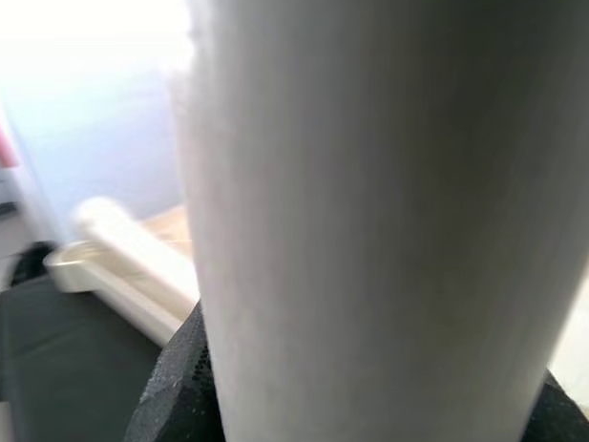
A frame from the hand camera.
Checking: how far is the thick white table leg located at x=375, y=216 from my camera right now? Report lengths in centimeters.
4.2 centimeters
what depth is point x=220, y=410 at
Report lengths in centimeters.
6.4 centimeters
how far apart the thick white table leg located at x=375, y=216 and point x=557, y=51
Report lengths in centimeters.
2.3 centimeters
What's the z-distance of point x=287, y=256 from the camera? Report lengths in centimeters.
4.7 centimeters
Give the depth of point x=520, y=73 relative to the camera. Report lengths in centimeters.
3.7 centimeters
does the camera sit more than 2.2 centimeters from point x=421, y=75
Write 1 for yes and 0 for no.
1
